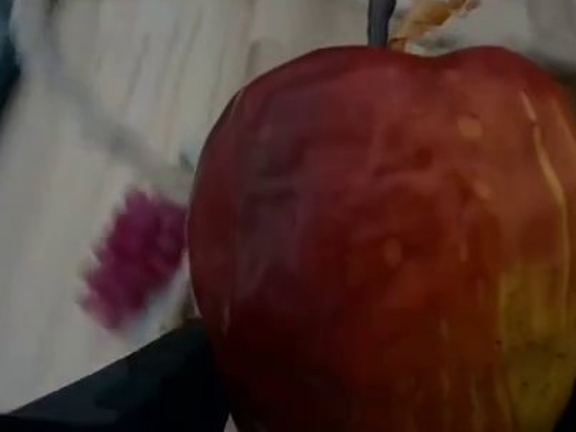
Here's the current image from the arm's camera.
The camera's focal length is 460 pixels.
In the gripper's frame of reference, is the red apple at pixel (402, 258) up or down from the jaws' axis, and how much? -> In the tool frame, the up-or-down offset from the tool line to the red apple at pixel (402, 258) is 1.3in up.
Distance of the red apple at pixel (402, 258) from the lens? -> From the viewpoint of this photo, the red apple at pixel (402, 258) is 2.5in away.
